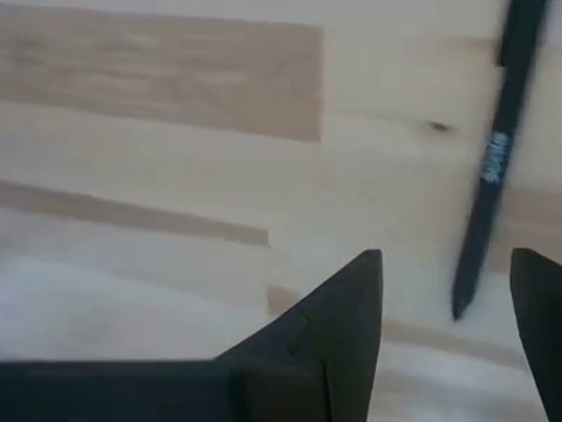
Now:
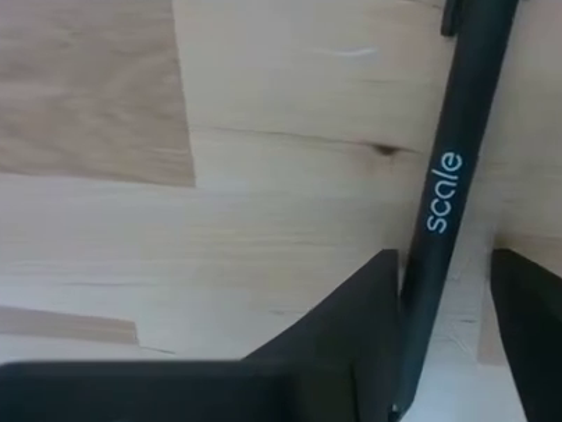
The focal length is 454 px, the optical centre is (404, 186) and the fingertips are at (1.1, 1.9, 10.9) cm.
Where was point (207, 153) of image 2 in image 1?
[331, 124]
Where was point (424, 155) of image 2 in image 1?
[474, 133]
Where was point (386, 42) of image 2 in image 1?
[455, 67]
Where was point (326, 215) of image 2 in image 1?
[400, 166]
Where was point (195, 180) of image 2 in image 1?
[320, 140]
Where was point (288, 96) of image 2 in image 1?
[388, 93]
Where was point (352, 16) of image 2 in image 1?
[436, 50]
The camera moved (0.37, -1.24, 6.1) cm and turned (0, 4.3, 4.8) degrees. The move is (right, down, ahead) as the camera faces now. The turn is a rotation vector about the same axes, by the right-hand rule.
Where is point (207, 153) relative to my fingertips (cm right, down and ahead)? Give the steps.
Same point in image 1: (331, 124)
Lens distortion: small
With the camera's turn undone = (331, 124) rotated by (0, -4.3, -4.8) degrees = (291, 131)
Parallax in x = 291 − 207 = 84 px
Pixels from centre = 291 − 404 = -113 px
Depth = (focal length × move right − pixels from centre × move ahead) / parallax = (454 × 0.37 − (-113) × 6.1) / 84 = (167.98 − (-689.3)) / 84 = 857.28 / 84 = 10.2 cm
Right of the camera = (x − centre x) × depth / focal length = (207 − 404) × 10.2 / 454 = -4.4 cm
Down from the camera = (y − centre y) × depth / focal length = (153 − 186) × 10.2 / 454 = -0.7 cm
Offset = (right, down, depth) − fingertips = (-4.4, -0.7, 10.2) − (1.1, 1.9, 10.9) = (-5.5, -2.6, -0.7) cm
Is that point where the fingertips would close? no
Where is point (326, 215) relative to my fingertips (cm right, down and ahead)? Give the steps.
Same point in image 1: (400, 166)
Lens distortion: small
With the camera's turn undone = (400, 166) rotated by (0, -4.3, -4.8) degrees = (364, 168)
Parallax in y = 168 − 215 = -47 px
Pixels from centre = 168 − 186 = -18 px
Depth = (focal length × move down − pixels from centre × move ahead) / parallax = (454 × (-1.24) − (-18) × 6.1) / (-47) = (-562.96 − (-109.8)) / (-47) = -453.16 / (-47) = 9.6 cm
Right of the camera = (x − centre x) × depth / focal length = (326 − 404) × 9.6 / 454 = -1.6 cm
Down from the camera = (y − centre y) × depth / focal length = (215 − 186) × 9.6 / 454 = 0.6 cm
Offset = (right, down, depth) − fingertips = (-1.6, 0.6, 9.6) − (1.1, 1.9, 10.9) = (-2.7, -1.3, -1.3) cm
Is that point where the fingertips would close? maybe
